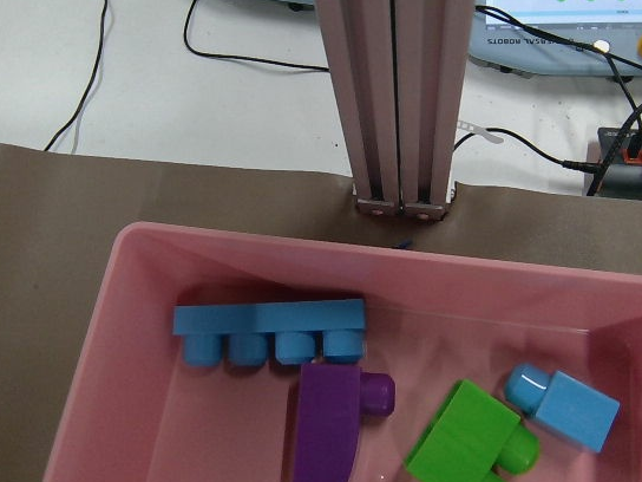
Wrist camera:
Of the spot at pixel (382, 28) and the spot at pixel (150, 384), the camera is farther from the spot at pixel (150, 384).
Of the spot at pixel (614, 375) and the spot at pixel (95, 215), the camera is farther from the spot at pixel (95, 215).
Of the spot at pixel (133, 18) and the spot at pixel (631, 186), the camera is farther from the spot at pixel (133, 18).
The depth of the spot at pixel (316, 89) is 58.1 centimeters.
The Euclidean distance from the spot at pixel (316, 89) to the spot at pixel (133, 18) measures 25.8 centimeters.
